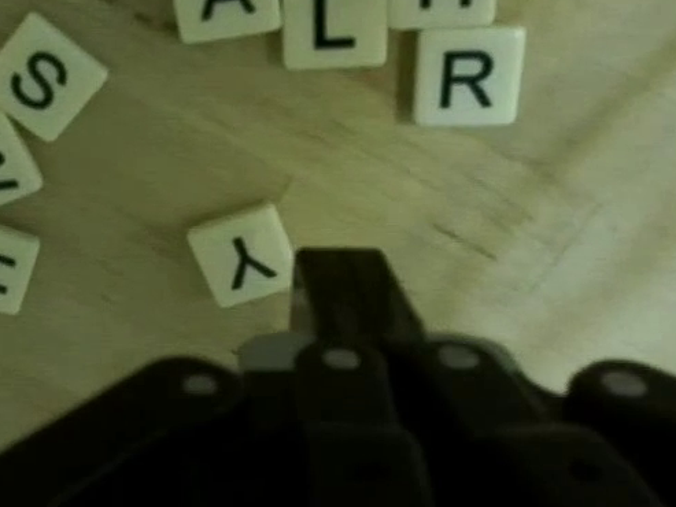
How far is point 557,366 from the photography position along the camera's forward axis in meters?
0.228

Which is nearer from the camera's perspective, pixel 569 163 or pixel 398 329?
pixel 398 329

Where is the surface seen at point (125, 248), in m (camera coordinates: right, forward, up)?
(-0.044, 0.205, 0.001)

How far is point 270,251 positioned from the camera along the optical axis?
20.5 cm

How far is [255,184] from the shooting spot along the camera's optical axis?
201mm

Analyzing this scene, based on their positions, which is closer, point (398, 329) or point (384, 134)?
point (398, 329)

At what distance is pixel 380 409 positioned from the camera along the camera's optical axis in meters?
0.118

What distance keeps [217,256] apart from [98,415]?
0.094 meters

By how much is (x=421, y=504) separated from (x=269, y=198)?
0.114 metres

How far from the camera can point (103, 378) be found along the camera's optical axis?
8.65 inches

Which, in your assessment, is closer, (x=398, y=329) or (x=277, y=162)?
(x=398, y=329)

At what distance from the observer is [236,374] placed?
0.125m

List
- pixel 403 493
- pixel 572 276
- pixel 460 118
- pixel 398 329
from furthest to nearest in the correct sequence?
pixel 572 276 → pixel 460 118 → pixel 398 329 → pixel 403 493

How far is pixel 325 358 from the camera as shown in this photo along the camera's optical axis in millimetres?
130

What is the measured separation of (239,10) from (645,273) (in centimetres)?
10.0

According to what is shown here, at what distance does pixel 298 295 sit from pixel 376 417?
43mm

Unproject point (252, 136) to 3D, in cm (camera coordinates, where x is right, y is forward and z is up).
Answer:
(-1.7, 19.6, 2.3)

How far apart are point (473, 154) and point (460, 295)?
32 mm

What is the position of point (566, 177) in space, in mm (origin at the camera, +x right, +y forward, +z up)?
(43, 207, 15)

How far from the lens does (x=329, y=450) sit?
0.103 metres

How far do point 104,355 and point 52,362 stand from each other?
0.039 feet

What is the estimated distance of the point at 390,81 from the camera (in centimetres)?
19.4

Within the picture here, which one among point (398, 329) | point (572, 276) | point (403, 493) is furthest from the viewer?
point (572, 276)
